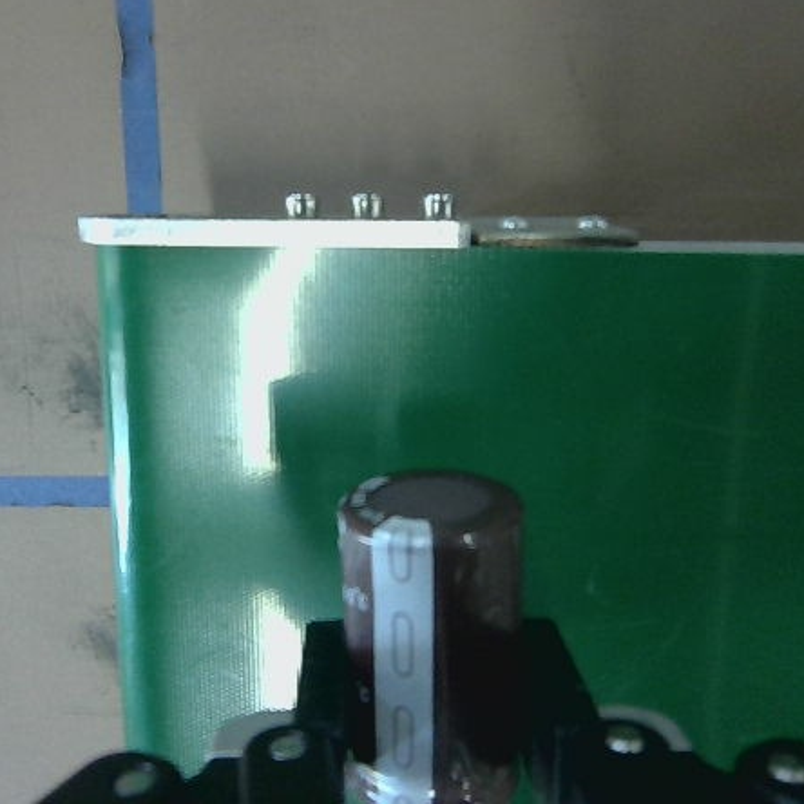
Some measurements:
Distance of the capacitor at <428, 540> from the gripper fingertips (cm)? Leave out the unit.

4.8

